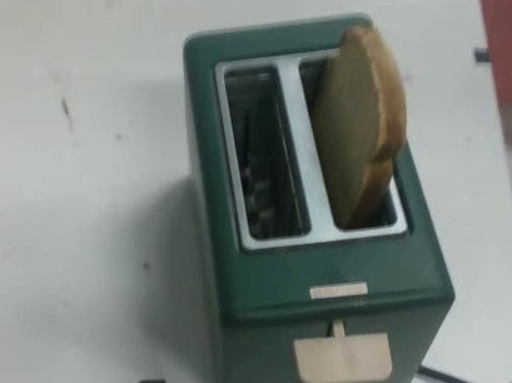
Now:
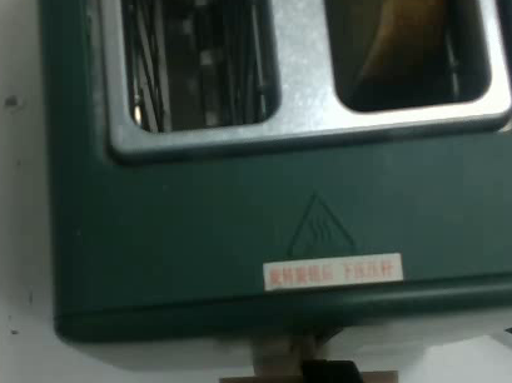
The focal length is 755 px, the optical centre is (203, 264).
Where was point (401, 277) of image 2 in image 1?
[367, 292]
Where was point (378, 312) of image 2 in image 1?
[359, 308]
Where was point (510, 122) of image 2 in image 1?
[407, 234]
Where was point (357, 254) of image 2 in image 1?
[348, 282]
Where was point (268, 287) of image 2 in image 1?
[312, 297]
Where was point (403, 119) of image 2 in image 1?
[362, 234]
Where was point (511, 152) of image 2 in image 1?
[408, 245]
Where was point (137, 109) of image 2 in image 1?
[251, 234]
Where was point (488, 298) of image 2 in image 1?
[404, 302]
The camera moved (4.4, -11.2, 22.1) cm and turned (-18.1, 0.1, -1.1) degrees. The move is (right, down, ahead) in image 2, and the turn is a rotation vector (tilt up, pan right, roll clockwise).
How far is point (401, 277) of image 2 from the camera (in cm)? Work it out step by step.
Same point in image 1: (367, 292)
Lens distortion: small
Corrected for the turn = (367, 292) rotated by (18.1, -0.1, 1.1) degrees = (374, 51)
Parallax in y = 51 - 277 = -226 px
Pixels from centre = 51 - 264 = -213 px
Depth = (focal length * move down - pixels from centre * move ahead) / parallax = (755 * (-11.2) - (-213) * 22.1) / (-226) = (-8456 - (-4707.3)) / (-226) = -3748.7 / (-226) = 16.6 cm
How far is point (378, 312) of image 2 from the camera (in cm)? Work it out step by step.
Same point in image 1: (359, 308)
Lens distortion: small
Corrected for the turn = (359, 308) rotated by (18.1, -0.1, 1.1) degrees = (364, 68)
Parallax in y = 68 - 312 = -244 px
Pixels from centre = 68 - 264 = -196 px
Depth = (focal length * move down - pixels from centre * move ahead) / parallax = (755 * (-11.2) - (-196) * 22.1) / (-244) = (-8456 - (-4331.6)) / (-244) = -4124.4 / (-244) = 16.9 cm
